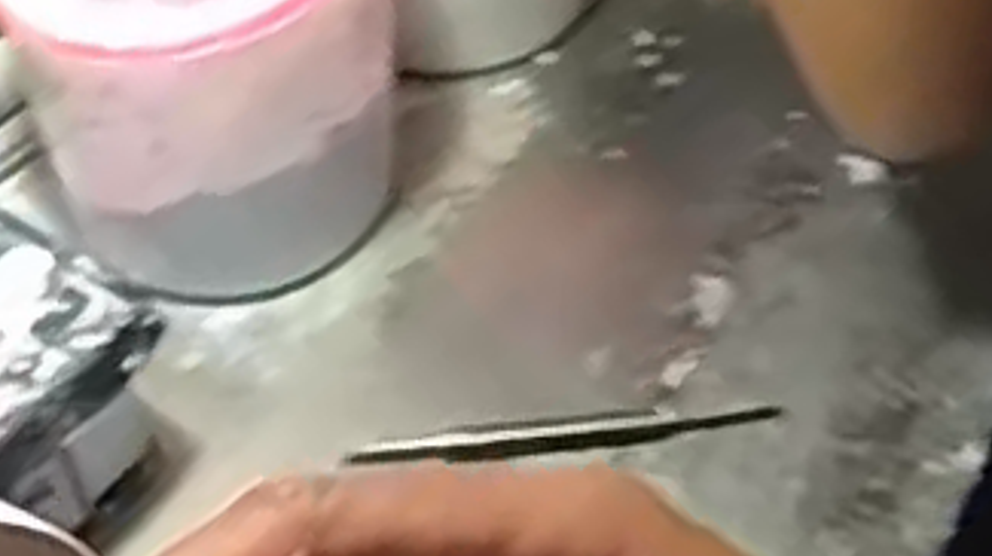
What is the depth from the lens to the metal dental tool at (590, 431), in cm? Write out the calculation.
Edge pixels: (343, 456), (783, 412)
Physical size across the view ≈ 17.2 cm
Size in the image = √((783 - 343)² + (456 - 412)²) = 442 px
Focal length ≈ 1770 px
Distance = focal length · physical size / size in the image = 1770 · 17.2 / 442 = 68.9 cm
